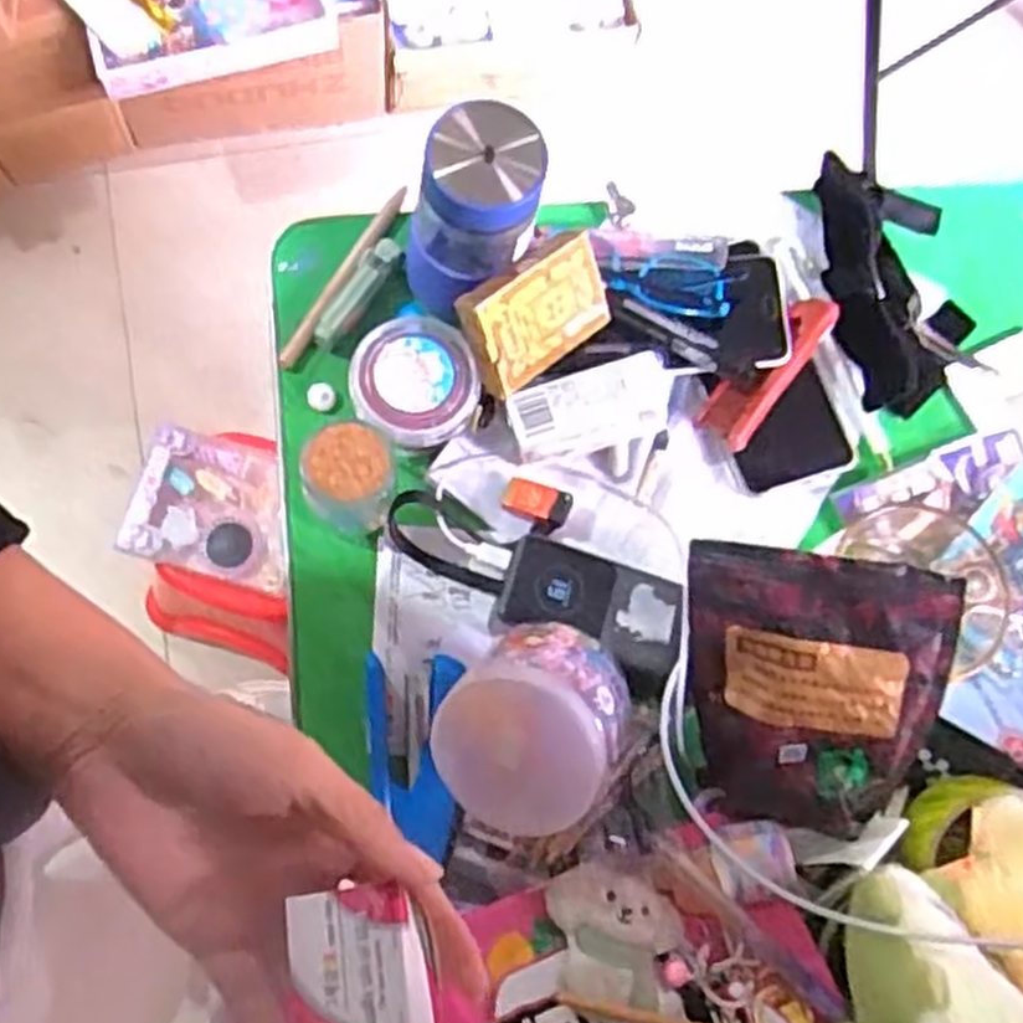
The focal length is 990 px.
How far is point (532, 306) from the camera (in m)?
0.565
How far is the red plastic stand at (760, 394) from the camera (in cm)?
60.5
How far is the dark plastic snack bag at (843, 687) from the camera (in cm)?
48.9
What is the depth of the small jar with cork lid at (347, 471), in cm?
55.8
